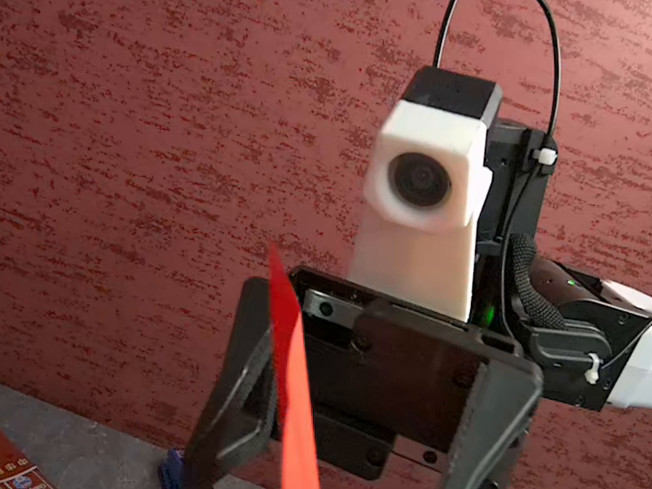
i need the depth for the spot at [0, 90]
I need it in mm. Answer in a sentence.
It's about 713 millimetres away.
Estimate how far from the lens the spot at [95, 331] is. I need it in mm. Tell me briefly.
Roughly 766 millimetres.
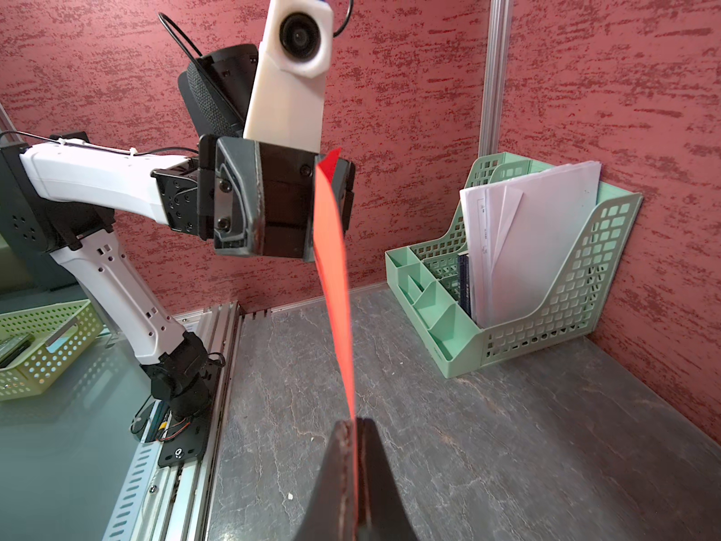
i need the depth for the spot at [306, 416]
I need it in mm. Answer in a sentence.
It's about 533 millimetres away.
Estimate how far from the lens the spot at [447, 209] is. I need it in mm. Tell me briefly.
Roughly 865 millimetres.
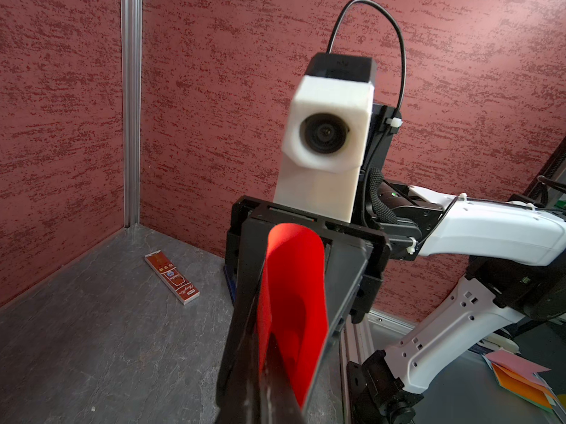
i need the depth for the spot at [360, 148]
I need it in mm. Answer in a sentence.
It's about 105 millimetres away.
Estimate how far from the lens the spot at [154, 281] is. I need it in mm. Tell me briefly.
Roughly 604 millimetres.
